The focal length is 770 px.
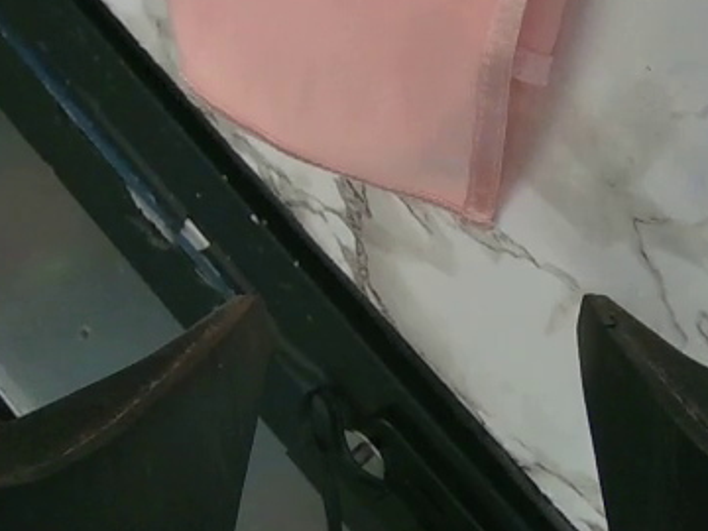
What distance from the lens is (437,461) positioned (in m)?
0.33

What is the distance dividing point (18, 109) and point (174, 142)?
13.5 centimetres

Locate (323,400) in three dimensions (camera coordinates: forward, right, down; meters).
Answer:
(0.356, -0.013, 0.060)

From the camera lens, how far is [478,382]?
0.28 m

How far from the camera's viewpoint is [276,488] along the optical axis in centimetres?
46.0

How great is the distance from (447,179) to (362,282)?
0.08 m

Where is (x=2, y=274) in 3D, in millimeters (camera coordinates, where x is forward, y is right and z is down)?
(610, -259, 5)

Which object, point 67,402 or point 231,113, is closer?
point 67,402

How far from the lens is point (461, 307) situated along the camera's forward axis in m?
0.27

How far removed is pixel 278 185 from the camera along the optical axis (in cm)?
30.7

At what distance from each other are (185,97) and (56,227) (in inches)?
7.90

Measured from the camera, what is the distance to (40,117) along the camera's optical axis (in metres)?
0.42

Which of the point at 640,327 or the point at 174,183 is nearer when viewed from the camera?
the point at 640,327

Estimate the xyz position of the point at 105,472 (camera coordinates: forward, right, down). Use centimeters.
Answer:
(8.7, -2.6, 2.2)

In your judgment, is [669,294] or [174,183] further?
[174,183]

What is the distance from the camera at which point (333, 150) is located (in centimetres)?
24.8

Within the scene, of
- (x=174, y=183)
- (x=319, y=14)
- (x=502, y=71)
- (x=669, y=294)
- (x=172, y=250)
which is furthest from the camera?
(x=172, y=250)

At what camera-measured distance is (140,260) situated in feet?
1.39

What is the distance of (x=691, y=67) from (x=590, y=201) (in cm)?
5.0

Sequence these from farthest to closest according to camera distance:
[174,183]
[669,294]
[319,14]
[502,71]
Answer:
[174,183] > [319,14] > [669,294] > [502,71]

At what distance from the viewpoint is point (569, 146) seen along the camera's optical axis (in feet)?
0.66

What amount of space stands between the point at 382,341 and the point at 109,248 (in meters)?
0.20

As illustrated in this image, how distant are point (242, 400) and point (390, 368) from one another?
192 mm
